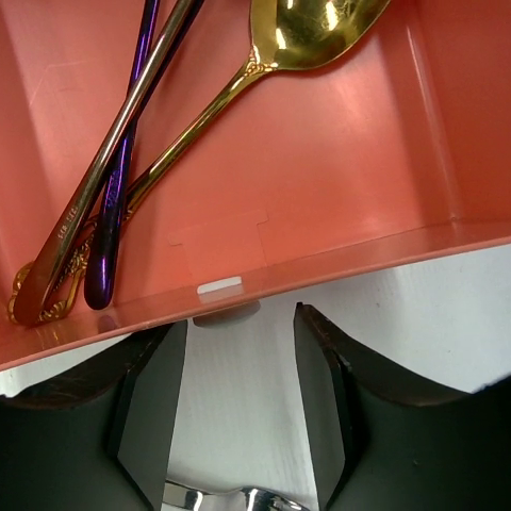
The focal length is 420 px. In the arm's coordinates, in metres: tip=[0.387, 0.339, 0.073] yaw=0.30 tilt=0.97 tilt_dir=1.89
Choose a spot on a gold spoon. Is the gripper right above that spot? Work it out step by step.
Gold spoon: at (311, 22)
Spot straight below the gripper: (238, 312)
Gap right in the picture ≈ 0.027 m
Gap up in the picture ≈ 0.098 m
Picture right, in the arm's axes = (cos(yaw), sin(yaw)) = (cos(0.30), sin(0.30)) = (0.955, 0.296)
Picture up, in the arm's axes = (-sin(yaw), cos(yaw)) = (-0.296, 0.955)
Move = gap right · picture right + gap up · picture up = 0.027 · (0.955, 0.296) + 0.098 · (-0.296, 0.955) = (-0.003, 0.102) m
Target = tip + move = (0.387, 0.339) + (-0.003, 0.102) = (0.384, 0.441) m
Length of the move = √((-0.003)² + 0.102²) = 0.102 m
Lined up (within 0.02 m)? 0.102 ≥ 0.02, so no
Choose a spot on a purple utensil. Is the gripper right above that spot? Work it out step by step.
Purple utensil: at (129, 138)
Spot straight below the gripper: (238, 312)
Gap right in the picture ≈ -0.039 m
Gap up in the picture ≈ 0.063 m
Picture right, in the arm's axes = (cos(yaw), sin(yaw)) = (cos(0.30), sin(0.30)) = (0.955, 0.296)
Picture up, in the arm's axes = (-sin(yaw), cos(yaw)) = (-0.296, 0.955)
Move = gap right · picture right + gap up · picture up = -0.039 · (0.955, 0.296) + 0.063 · (-0.296, 0.955) = (-0.056, 0.049) m
Target = tip + move = (0.387, 0.339) + (-0.056, 0.049) = (0.331, 0.388) m
Length of the move = √((-0.056)² + 0.049²) = 0.074 m
Lined up (within 0.02 m)? 0.074 ≥ 0.02, so no
